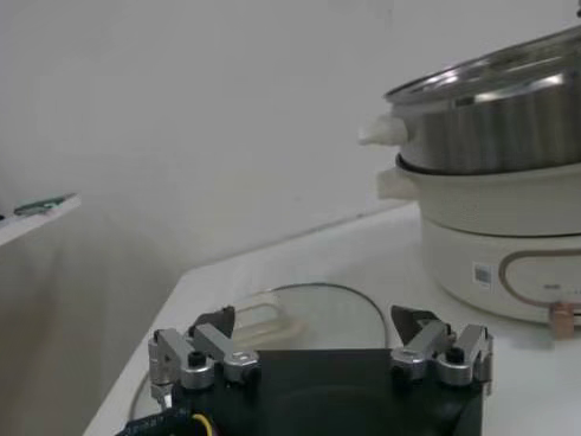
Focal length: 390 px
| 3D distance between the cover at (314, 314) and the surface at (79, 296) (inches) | 23.7 |
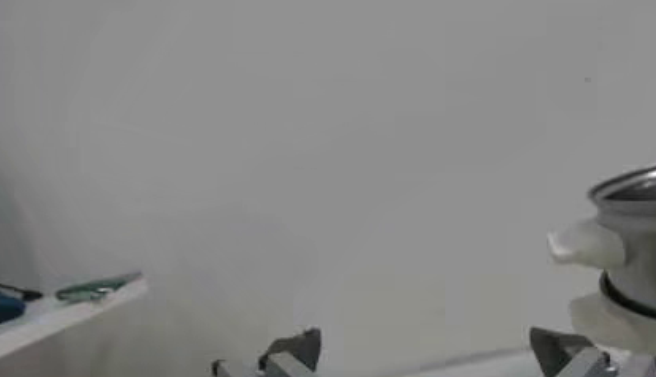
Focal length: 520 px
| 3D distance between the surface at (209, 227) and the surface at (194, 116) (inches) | 6.1 |
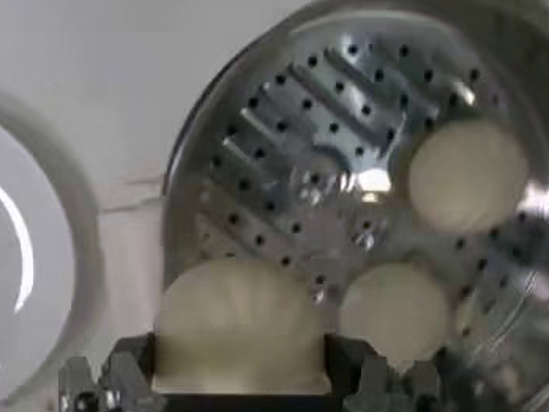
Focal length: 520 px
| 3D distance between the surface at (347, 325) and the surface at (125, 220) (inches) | 6.7 |
